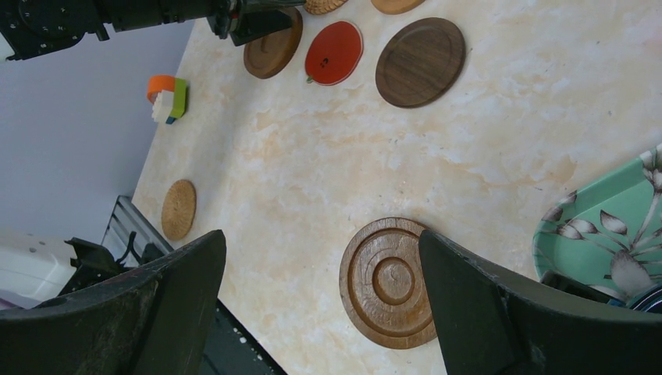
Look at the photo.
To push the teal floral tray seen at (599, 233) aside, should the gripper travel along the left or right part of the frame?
Right

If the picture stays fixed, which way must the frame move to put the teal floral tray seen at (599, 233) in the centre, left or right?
Right

